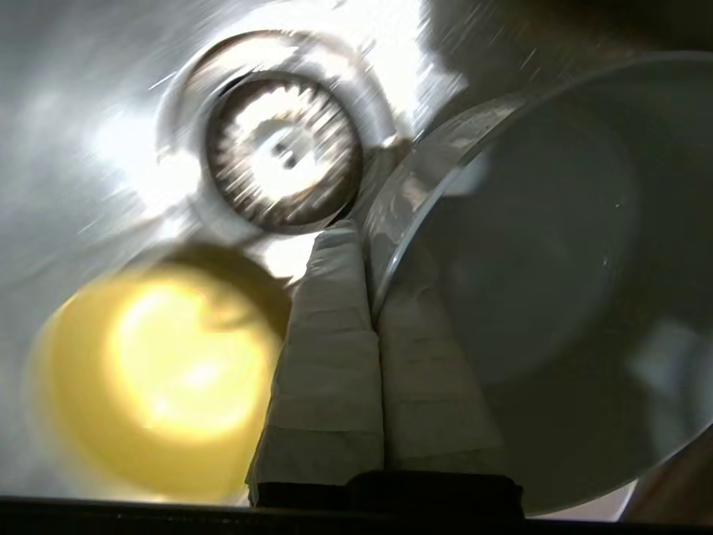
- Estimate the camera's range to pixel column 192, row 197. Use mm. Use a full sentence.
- Relative to the camera, pixel column 192, row 197 sits at a depth of 246 mm.
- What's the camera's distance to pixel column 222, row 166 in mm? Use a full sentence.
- Looking through the camera, pixel column 222, row 166 is about 240 mm away.
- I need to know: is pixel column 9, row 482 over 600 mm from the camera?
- No
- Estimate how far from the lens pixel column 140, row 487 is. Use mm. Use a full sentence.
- Looking through the camera, pixel column 140, row 487 is about 240 mm away.
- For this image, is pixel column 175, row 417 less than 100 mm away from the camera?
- No
